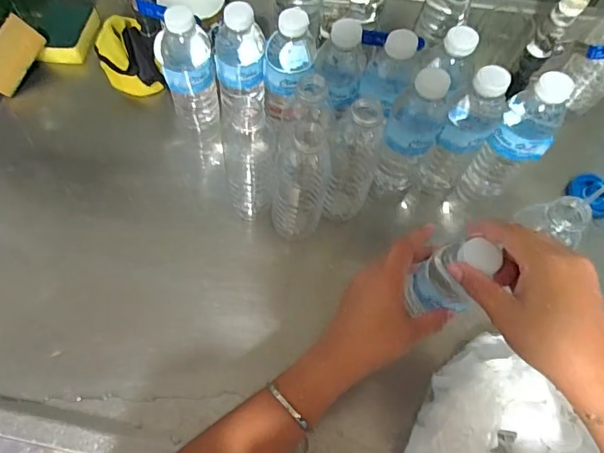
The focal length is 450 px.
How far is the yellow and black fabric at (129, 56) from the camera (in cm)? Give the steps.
Edges: (112, 15), (140, 98)
True size ≈ 12.8 cm
Size in the image = sqrt((140 - 112)^2 + (98 - 15)^2) = 88 px
Depth = focal length * true size / size in the image = 450 * 12.8 / 88 = 65.5 cm
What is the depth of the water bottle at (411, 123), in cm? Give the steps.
Edges: (439, 67), (380, 196)
True size ≈ 16.0 cm
Size in the image = sqrt((439 - 380)^2 + (196 - 67)^2) = 142 px
Depth = focal length * true size / size in the image = 450 * 16.0 / 142 = 50.7 cm
